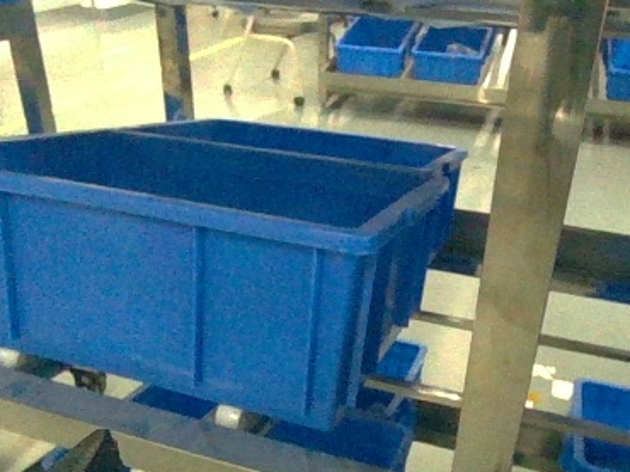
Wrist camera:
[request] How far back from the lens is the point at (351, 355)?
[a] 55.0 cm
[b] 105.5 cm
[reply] a
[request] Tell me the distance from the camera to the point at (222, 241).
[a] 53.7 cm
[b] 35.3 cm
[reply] a
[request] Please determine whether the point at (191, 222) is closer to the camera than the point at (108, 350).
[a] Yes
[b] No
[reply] a
